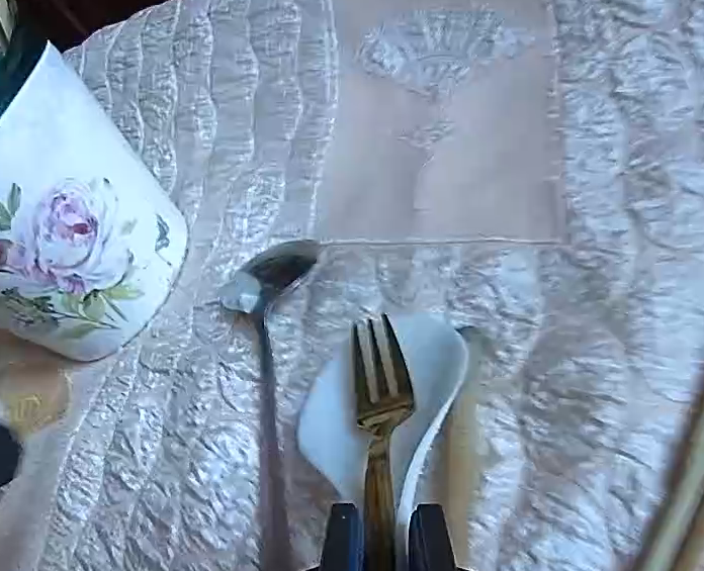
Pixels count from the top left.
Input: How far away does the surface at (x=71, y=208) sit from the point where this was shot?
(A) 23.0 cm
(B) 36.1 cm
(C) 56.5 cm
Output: A
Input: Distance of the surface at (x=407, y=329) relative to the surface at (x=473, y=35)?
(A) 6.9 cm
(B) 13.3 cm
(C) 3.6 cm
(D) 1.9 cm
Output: B
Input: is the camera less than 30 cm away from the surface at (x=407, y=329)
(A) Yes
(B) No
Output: A
